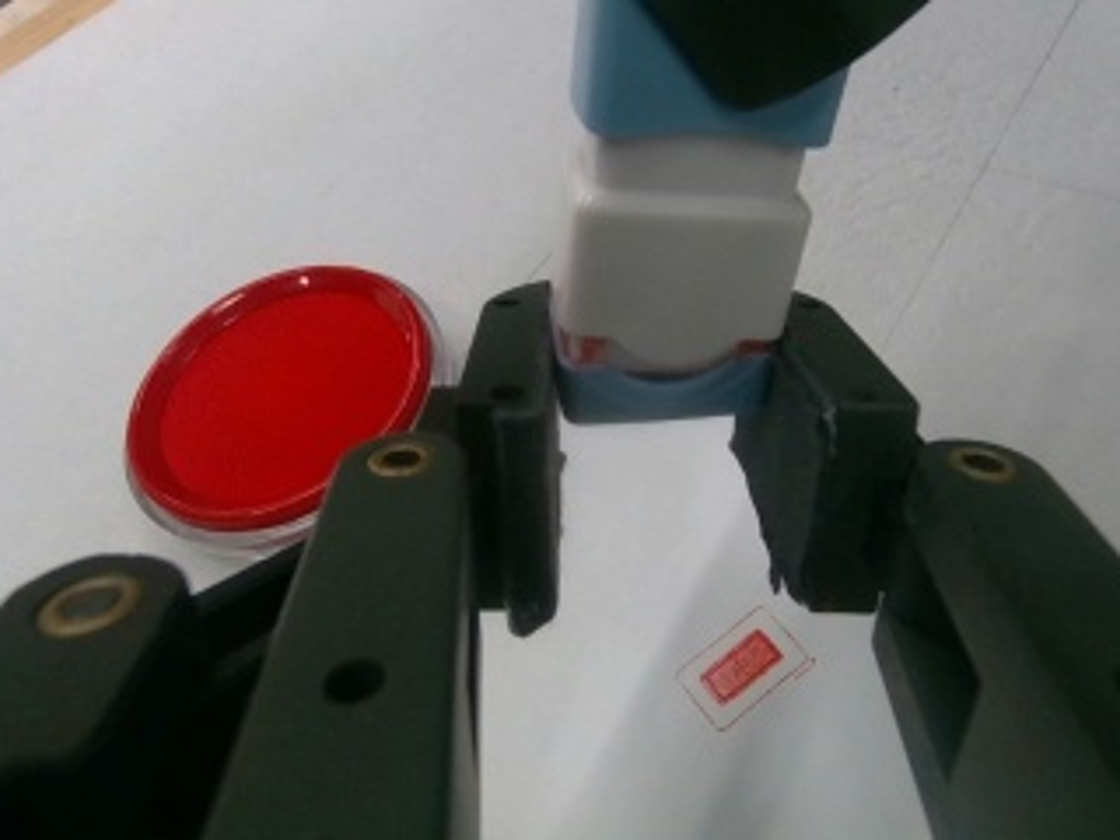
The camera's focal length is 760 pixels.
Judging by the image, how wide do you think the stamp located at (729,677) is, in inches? 0.5 in
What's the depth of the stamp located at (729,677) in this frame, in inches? 5.6 in
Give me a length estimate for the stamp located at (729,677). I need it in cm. 2.2 cm
